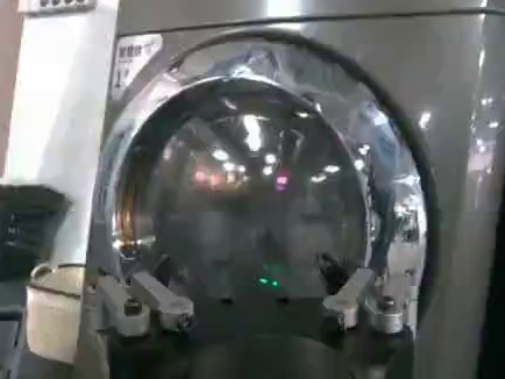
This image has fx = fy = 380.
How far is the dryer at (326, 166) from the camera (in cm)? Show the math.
Real size ~ 61.1 cm
Endpoints: (102, 146), (501, 183)
Apparent size = sqrt((501 - 102)**2 + (183 - 146)**2) = 401 px
Distance from the camera = focal length * real size / apparent size = 380 * 61.1 / 401 = 57.9 cm
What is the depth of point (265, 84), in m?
0.574
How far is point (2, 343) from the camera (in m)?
0.909
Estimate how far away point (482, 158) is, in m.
0.463
